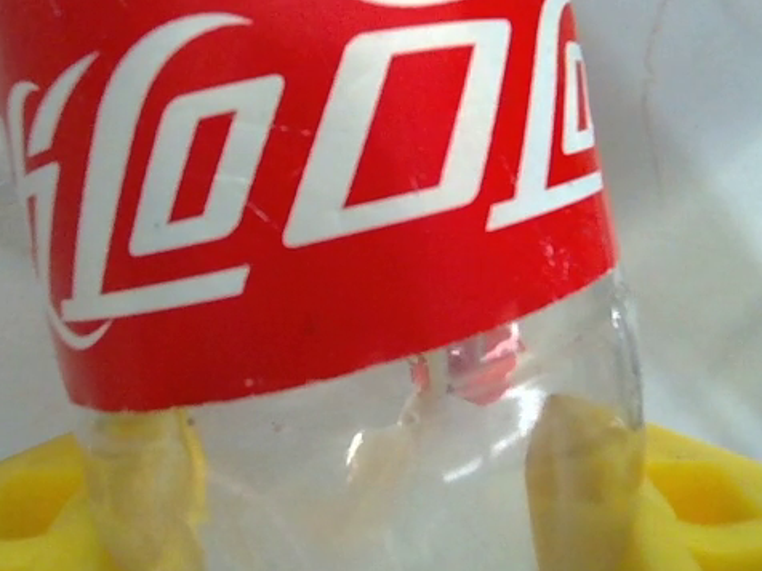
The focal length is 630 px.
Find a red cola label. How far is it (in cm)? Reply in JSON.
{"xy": [285, 59], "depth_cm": 5.6}
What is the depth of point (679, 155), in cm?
34.5
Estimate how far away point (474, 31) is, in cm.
5.9
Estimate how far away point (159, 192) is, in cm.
5.8
